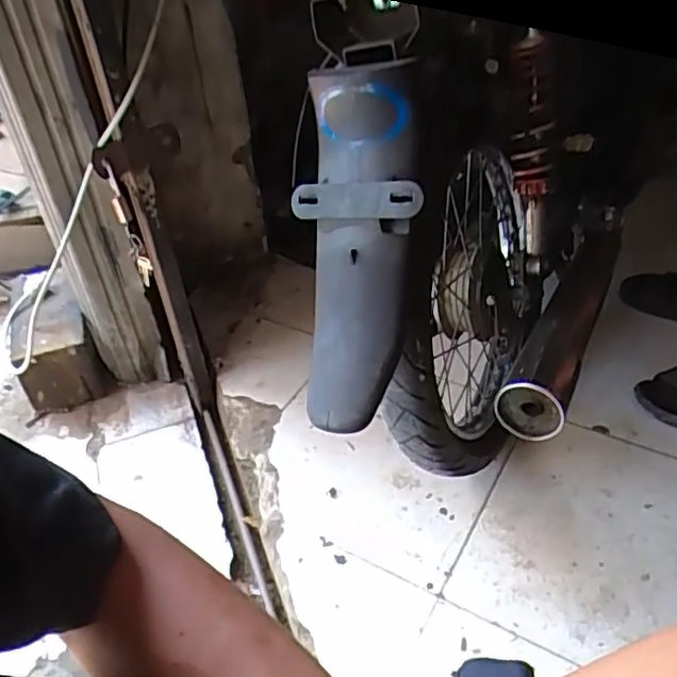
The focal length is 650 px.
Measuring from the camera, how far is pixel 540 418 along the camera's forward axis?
2.672 ft

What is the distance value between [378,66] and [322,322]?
0.259 meters

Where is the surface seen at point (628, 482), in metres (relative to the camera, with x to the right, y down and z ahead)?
(0.444, 0.221, 1.001)

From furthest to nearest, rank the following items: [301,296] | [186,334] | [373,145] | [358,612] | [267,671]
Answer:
1. [301,296]
2. [186,334]
3. [358,612]
4. [373,145]
5. [267,671]

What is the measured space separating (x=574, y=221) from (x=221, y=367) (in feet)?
2.242

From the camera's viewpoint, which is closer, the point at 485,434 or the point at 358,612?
the point at 358,612

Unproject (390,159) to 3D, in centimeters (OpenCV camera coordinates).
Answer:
(5.0, -17.4, 63.5)

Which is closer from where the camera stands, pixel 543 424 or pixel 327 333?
pixel 327 333

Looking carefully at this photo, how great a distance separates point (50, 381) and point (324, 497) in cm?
57.8

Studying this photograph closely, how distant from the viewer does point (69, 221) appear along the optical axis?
3.401 feet

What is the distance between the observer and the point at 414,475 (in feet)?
3.402

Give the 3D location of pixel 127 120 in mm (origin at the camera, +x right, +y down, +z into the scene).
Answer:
(-297, -306, 918)

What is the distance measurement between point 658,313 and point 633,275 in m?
0.111

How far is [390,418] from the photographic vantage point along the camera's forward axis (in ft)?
2.679

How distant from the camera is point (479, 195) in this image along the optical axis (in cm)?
97.7

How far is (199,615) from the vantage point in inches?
11.84

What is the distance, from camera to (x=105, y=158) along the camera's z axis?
93.8 cm

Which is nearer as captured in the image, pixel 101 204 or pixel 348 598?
pixel 348 598

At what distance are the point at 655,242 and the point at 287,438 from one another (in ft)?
2.771

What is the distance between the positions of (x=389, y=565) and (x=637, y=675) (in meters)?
0.687

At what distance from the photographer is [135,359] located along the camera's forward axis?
1.289 metres

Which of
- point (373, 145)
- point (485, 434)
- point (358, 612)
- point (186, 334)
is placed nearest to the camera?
point (373, 145)

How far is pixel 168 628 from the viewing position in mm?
293
